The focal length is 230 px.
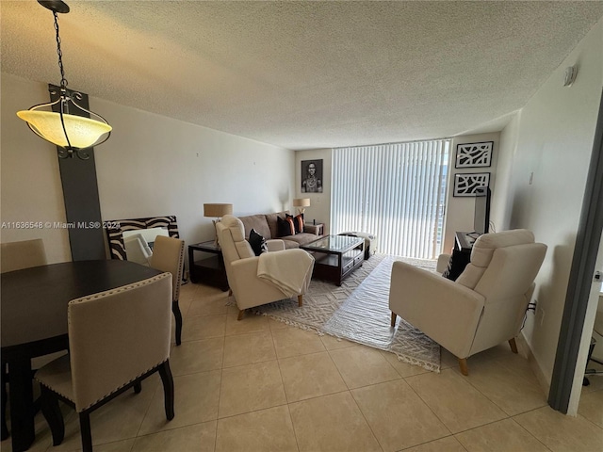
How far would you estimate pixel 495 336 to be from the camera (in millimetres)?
1777

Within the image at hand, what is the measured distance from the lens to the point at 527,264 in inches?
62.3

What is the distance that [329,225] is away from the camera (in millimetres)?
5809

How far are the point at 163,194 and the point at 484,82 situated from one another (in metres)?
3.88

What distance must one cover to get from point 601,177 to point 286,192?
5062 mm

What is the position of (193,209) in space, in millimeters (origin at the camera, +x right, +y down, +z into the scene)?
(-1708, -261, 3711)

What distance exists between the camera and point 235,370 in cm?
178

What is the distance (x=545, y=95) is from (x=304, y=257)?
263 centimetres

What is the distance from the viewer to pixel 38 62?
188 centimetres

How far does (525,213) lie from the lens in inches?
90.4

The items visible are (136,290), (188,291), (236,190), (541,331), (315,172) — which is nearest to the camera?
(136,290)

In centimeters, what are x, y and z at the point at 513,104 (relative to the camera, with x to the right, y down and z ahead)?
(241, -137, 266)

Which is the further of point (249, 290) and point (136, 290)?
point (249, 290)

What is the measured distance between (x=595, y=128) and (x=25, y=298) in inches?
128

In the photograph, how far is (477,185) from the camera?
4145 mm

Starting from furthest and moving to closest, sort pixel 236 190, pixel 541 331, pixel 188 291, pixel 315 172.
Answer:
1. pixel 315 172
2. pixel 236 190
3. pixel 188 291
4. pixel 541 331

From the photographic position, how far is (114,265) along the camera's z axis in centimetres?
191

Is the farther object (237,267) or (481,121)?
(481,121)

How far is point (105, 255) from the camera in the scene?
279 cm

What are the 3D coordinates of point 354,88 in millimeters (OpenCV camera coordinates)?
(508, -1318, 2238)

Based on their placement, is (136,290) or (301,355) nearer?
(136,290)

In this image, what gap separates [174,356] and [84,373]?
1008 millimetres

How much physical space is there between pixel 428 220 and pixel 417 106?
2626 mm
